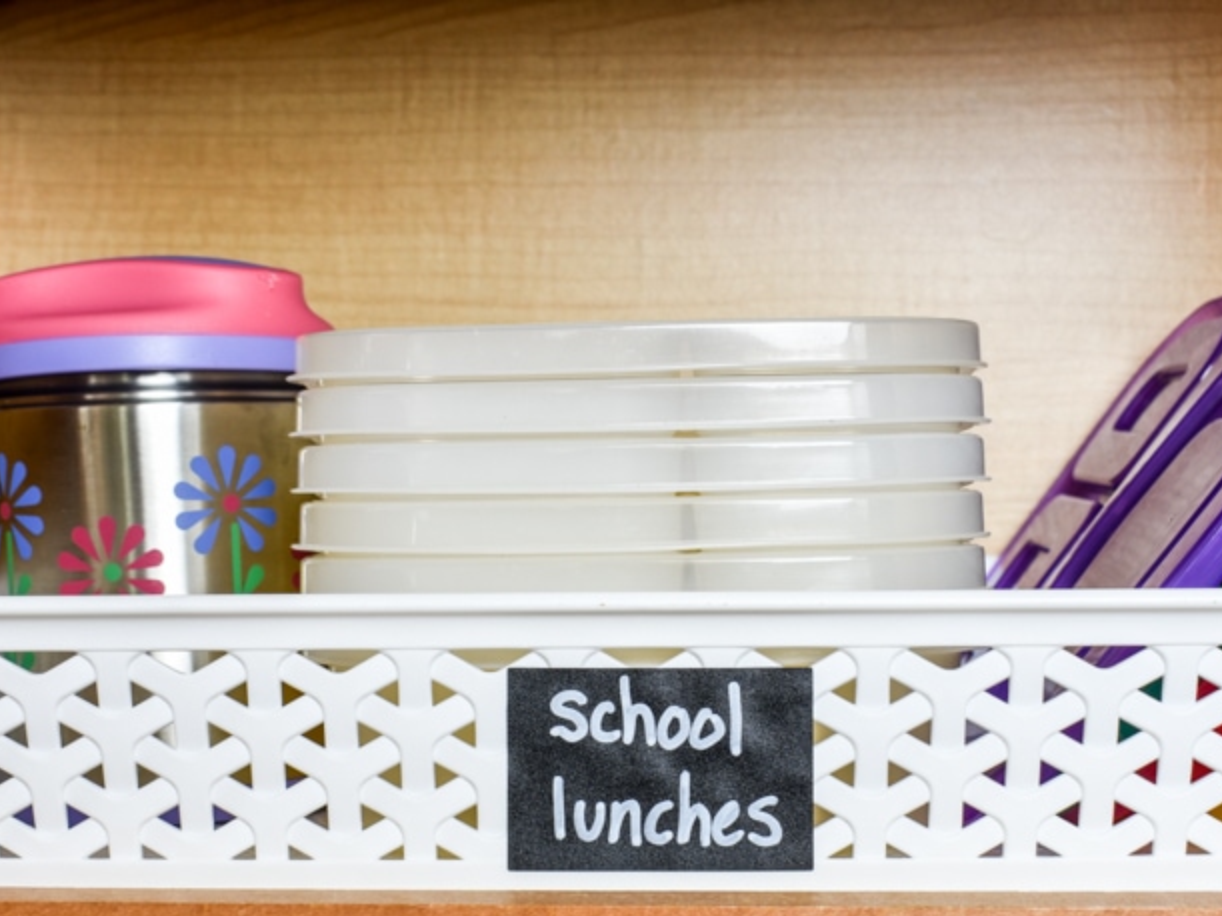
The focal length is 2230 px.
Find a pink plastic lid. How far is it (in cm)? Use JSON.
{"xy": [137, 303], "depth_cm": 62.6}
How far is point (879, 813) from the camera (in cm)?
56.6
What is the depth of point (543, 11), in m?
0.792
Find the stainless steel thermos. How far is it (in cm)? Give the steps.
Location: (137, 427)
Edge pixels: (97, 591), (177, 259)
Apparent size = √((177 - 97)² + (591 - 259)²) = 342 px
Physical size ≈ 9.7 cm
Distance from the camera = focal length × physical size / apparent size = 2230 × 9.7 / 342 = 63.2 cm
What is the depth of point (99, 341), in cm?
62.3
